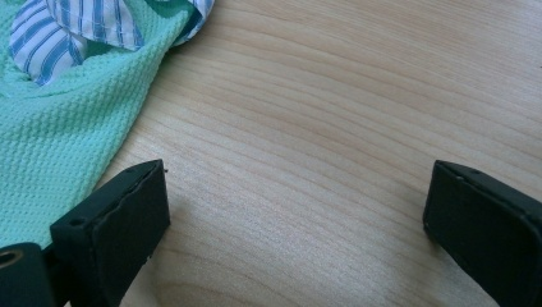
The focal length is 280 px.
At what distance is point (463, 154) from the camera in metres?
0.108

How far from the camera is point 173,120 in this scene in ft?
0.382

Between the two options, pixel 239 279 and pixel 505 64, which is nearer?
pixel 239 279

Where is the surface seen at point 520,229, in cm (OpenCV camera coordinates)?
(4.9, 1.5, 5.4)

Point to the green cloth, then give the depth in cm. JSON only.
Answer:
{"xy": [70, 140], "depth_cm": 10.6}

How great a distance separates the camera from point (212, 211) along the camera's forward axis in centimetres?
9.8

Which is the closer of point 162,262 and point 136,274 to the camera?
point 136,274

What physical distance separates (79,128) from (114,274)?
0.232 feet

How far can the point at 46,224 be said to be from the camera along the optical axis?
0.280ft

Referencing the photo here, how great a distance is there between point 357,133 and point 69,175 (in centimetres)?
11.1

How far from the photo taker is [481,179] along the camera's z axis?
6.7 cm

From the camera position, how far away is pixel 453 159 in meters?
0.107

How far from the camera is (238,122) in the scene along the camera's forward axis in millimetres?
116

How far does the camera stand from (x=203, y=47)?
0.136 meters

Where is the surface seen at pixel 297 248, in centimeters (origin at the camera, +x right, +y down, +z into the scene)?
(0.9, 3.2, 9.2)

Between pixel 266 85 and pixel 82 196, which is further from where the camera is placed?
pixel 266 85

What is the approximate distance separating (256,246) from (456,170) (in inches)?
2.48

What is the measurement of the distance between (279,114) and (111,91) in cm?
6.7
